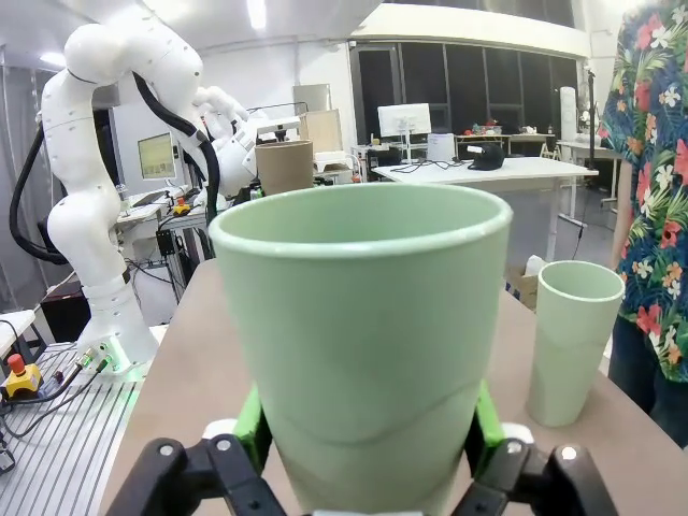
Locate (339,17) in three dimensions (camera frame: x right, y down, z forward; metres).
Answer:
(-0.059, -3.465, 4.447)

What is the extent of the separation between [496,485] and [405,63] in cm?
655.6

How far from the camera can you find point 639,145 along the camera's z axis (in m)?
0.526

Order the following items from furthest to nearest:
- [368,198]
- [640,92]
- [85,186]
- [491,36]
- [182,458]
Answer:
[491,36]
[85,186]
[640,92]
[368,198]
[182,458]

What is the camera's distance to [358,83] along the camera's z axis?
18.487ft

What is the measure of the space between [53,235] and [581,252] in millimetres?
3596

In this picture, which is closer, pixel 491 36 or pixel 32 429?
pixel 32 429

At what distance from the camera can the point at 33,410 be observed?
2.021ft

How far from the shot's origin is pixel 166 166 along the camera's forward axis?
295.6 cm

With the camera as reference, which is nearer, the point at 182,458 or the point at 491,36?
the point at 182,458

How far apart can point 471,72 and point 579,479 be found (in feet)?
23.020

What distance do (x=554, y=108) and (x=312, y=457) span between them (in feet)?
24.478

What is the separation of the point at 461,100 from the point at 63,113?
21.575ft

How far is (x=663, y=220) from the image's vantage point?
1.551ft

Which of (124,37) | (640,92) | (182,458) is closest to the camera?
(182,458)

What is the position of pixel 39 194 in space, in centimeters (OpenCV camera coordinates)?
(-354.0, -91.1, 341.7)

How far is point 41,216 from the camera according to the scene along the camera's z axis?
3452 millimetres

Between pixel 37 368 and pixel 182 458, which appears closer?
pixel 182 458

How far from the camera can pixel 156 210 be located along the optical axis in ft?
7.482

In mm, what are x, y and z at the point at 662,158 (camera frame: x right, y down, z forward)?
(523, -186, 454)

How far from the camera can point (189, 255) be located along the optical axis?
2587 millimetres

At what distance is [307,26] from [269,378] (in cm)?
575.7

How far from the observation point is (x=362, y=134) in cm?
602.6
